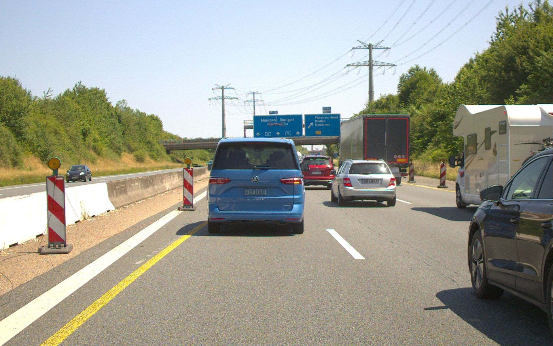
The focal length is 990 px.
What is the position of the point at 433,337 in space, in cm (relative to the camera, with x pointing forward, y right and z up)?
(832, 134, -141)

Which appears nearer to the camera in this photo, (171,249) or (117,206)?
(171,249)

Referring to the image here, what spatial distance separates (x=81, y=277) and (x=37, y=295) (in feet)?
5.06

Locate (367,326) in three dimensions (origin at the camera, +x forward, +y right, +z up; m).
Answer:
(8.87, 0.84, -1.40)

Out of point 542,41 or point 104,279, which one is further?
point 542,41

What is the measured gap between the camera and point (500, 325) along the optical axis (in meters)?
8.94

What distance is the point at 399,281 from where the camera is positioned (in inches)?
469

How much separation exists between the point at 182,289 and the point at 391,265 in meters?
3.61

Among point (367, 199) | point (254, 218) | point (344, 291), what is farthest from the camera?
point (367, 199)

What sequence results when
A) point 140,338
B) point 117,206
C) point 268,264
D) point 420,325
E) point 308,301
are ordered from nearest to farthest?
1. point 140,338
2. point 420,325
3. point 308,301
4. point 268,264
5. point 117,206

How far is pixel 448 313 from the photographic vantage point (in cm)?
958

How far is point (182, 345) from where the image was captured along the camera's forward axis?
311 inches

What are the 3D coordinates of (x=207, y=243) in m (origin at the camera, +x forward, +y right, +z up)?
(17.11, -1.17, -1.27)

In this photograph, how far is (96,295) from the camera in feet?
35.1

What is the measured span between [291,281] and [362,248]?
459 cm

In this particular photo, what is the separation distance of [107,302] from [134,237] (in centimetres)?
803

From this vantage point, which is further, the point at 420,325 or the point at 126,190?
the point at 126,190

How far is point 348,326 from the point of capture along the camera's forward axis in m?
8.91

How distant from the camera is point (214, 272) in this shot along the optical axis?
41.9ft

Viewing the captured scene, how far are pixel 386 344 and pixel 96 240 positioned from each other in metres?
10.4

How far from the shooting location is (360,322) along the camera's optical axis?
9.02 metres

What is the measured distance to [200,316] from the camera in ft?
30.9

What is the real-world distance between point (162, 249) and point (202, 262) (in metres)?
1.88
